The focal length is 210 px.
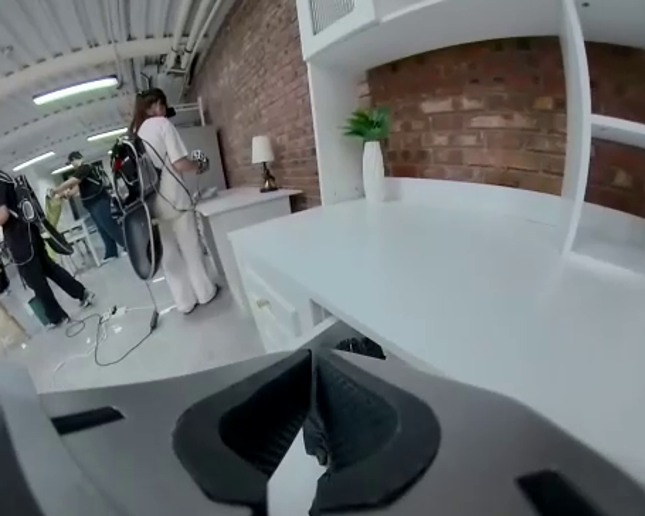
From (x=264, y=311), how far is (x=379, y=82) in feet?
3.075

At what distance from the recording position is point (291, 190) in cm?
138.4

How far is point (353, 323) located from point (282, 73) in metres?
1.505

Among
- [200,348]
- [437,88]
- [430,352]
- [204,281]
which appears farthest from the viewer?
[204,281]

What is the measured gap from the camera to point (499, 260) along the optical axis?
31.6 cm

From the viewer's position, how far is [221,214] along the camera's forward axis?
1073 mm

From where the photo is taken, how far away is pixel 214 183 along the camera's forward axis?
228.6cm

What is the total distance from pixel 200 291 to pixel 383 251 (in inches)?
59.59

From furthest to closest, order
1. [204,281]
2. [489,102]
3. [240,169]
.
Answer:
[240,169] > [204,281] > [489,102]

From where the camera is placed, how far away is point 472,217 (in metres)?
0.507

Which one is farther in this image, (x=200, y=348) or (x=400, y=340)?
(x=200, y=348)

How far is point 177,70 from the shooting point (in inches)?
76.80

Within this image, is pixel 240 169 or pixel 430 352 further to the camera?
pixel 240 169

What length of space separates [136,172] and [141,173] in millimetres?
25

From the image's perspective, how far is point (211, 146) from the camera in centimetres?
214.6

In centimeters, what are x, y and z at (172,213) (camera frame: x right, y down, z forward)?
(-94.4, -27.3, 115.6)

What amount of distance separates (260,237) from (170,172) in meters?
1.023

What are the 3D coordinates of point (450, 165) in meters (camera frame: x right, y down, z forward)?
(0.447, -0.318, 0.645)

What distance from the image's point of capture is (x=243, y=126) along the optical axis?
1672 millimetres

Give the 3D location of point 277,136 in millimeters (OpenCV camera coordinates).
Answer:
(-317, -852, 1352)

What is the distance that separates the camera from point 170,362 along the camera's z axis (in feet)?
3.420

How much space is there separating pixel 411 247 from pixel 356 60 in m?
0.680
